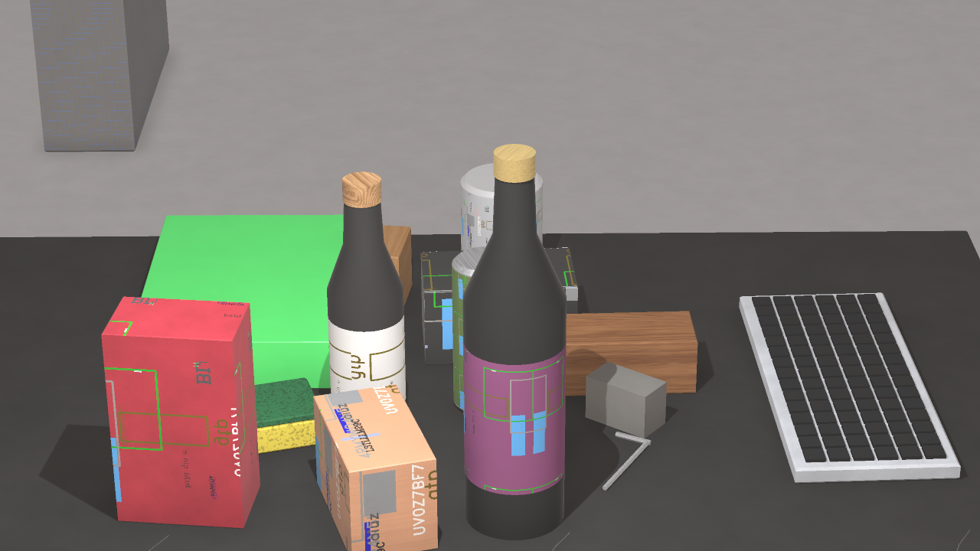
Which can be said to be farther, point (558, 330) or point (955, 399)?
point (955, 399)

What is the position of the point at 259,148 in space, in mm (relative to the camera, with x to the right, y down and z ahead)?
(-467, -257, 4623)

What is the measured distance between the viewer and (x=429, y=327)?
194.1 centimetres

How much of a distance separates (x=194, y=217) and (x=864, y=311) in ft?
2.047

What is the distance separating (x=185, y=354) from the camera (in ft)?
5.462

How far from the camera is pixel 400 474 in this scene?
1.663m

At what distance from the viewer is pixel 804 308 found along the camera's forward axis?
201.4cm

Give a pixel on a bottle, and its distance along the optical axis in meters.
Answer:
(365, 297), 1.756 meters

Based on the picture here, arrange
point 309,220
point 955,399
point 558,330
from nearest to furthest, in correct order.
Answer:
point 558,330 → point 955,399 → point 309,220

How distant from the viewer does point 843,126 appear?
4.714 m

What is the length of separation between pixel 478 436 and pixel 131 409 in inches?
10.18

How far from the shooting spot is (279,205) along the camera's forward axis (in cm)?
437.4

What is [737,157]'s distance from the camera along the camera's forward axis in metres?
4.574

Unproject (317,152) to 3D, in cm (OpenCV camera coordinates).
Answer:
(-34.9, -24.9, 460.4)

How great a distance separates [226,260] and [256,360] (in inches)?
6.39

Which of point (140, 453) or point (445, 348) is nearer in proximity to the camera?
point (140, 453)

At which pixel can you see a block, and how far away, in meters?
(632,347), 1.890 meters

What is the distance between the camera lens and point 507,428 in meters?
1.668

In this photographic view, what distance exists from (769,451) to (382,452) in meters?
0.339
